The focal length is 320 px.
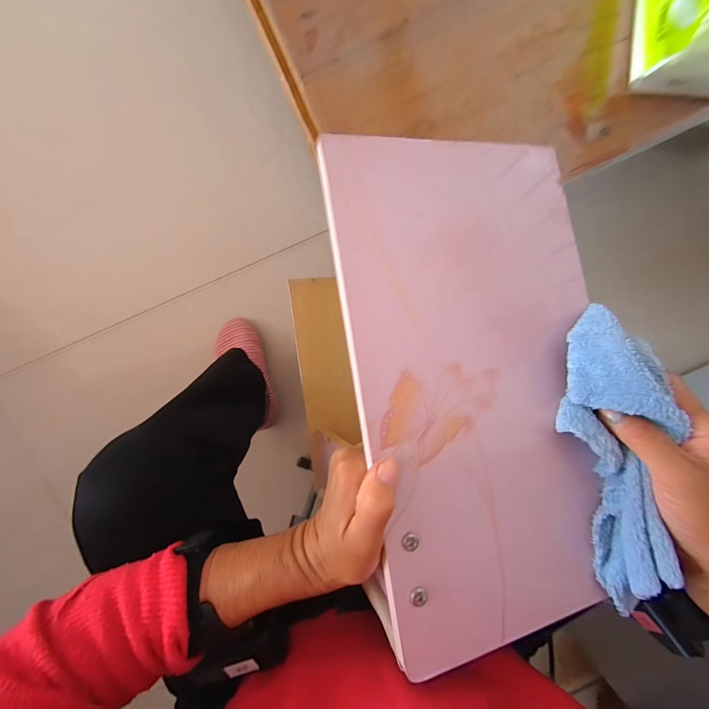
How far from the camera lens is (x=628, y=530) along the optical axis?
0.215 meters

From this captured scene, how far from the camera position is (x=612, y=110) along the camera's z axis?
0.335 m

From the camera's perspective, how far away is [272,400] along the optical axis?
633 millimetres

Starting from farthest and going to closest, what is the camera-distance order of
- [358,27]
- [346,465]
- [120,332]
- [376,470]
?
[120,332]
[358,27]
[346,465]
[376,470]

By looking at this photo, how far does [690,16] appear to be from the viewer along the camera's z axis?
0.934 feet

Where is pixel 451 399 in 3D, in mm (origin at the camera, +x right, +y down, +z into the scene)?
(64, 30, 215)

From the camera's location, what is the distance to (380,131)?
312 millimetres

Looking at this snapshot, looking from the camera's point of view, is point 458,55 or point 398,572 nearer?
point 398,572

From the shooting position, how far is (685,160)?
2.613 ft

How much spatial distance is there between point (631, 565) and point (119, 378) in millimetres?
851

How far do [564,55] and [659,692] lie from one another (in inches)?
41.03

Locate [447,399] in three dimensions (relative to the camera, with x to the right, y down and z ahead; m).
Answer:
(0.061, 0.030, 0.215)

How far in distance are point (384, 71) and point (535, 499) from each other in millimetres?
400

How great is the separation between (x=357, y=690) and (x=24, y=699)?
181 millimetres

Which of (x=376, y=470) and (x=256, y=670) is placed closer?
(x=376, y=470)

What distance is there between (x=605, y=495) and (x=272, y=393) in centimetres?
53.0

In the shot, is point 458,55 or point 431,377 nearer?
point 431,377

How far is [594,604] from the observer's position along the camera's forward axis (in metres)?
0.227

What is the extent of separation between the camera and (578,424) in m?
0.226

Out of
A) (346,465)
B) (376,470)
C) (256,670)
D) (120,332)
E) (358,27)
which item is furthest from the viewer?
(120,332)

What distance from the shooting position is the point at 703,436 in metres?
0.210

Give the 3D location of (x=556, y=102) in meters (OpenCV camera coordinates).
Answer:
(0.201, -0.250, 0.321)

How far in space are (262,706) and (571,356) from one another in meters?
0.305
